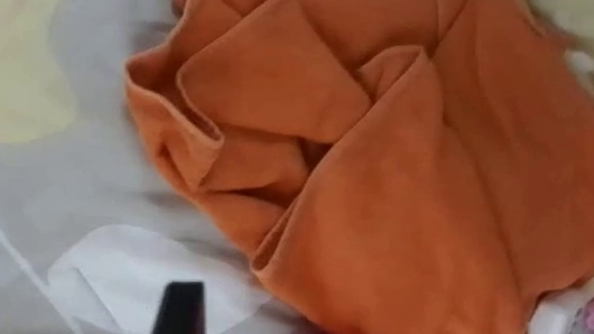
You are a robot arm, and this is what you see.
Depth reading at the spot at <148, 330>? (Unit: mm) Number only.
601
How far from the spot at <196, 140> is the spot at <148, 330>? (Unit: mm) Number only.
158
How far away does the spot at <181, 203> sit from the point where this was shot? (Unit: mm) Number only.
597
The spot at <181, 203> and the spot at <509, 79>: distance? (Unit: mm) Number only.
251
